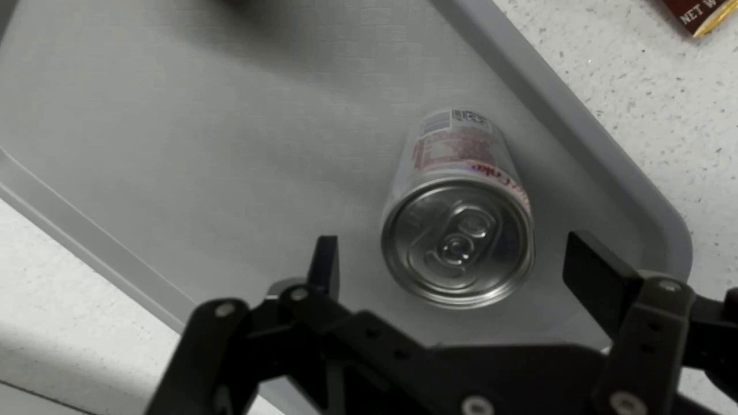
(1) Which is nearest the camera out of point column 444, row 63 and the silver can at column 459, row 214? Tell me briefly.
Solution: The nearer one is the silver can at column 459, row 214.
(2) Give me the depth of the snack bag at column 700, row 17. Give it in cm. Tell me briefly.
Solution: Approximately 17.9 cm.
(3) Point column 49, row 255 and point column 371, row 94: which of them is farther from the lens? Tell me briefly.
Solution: point column 49, row 255
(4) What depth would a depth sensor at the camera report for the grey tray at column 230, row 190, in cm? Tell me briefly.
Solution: Depth: 26.2 cm.
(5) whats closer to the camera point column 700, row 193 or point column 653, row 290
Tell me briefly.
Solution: Point column 653, row 290 is closest.
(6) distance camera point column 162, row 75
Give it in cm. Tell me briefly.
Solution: The depth is 23.8 cm.
